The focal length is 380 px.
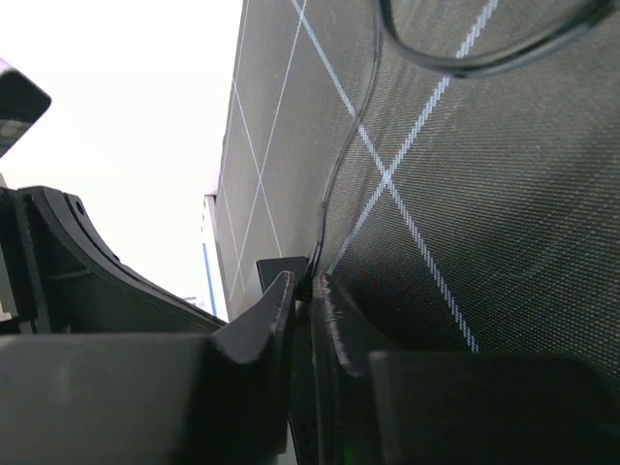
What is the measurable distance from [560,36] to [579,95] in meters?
0.011

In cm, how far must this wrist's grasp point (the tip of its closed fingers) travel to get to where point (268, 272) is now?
2.7

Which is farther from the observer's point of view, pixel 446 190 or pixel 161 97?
pixel 161 97

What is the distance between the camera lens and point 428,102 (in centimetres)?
9.8

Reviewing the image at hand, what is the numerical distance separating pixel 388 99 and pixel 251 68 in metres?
0.176

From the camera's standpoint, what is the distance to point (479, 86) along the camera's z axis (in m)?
0.083

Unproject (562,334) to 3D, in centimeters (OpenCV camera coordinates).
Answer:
(4.6, 1.9, 6.8)

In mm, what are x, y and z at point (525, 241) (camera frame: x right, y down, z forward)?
(42, 2, 75)

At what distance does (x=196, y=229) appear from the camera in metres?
0.558

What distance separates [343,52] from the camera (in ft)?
0.455

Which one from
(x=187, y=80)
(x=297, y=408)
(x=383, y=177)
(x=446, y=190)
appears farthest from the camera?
(x=187, y=80)

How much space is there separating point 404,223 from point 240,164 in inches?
8.64

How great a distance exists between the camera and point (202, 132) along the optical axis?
40.5 cm

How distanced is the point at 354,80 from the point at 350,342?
0.094 metres

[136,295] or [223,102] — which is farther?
[223,102]

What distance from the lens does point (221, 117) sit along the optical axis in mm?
390

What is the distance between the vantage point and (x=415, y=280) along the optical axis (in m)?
0.107

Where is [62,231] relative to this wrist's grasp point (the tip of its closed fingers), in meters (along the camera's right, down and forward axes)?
(-0.097, -0.018, 0.001)

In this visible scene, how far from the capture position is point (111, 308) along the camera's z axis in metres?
0.162

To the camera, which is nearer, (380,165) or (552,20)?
(552,20)

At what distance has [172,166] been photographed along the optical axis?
44.1 cm

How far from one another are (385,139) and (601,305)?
0.240 feet

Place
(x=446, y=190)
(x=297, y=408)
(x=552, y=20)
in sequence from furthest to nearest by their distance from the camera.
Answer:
(x=297, y=408) → (x=446, y=190) → (x=552, y=20)

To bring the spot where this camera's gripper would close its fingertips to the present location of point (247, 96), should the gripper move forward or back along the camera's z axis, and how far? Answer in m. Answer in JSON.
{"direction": "forward", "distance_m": 0.127}

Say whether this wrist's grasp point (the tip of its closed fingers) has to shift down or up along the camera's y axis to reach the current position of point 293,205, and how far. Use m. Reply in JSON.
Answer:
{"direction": "up", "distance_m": 0.032}

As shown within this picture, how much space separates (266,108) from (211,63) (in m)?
0.148

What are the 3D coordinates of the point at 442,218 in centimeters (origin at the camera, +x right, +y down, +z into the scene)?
(3.3, -0.3, 9.6)
